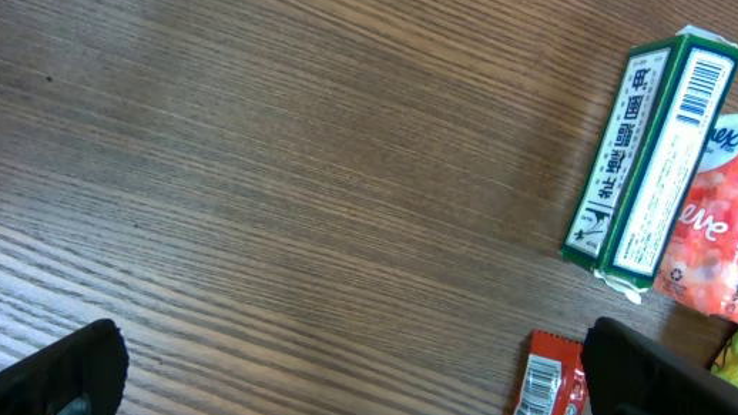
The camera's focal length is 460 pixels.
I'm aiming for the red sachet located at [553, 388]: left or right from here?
right
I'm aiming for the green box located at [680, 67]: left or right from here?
right
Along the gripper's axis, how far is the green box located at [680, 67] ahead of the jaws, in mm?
97mm
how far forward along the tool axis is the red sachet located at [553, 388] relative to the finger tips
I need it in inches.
2.8in
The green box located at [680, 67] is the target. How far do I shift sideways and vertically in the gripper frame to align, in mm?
right 118mm, then up 36mm
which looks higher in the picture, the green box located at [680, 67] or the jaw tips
the green box located at [680, 67]
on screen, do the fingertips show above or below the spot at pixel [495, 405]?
above
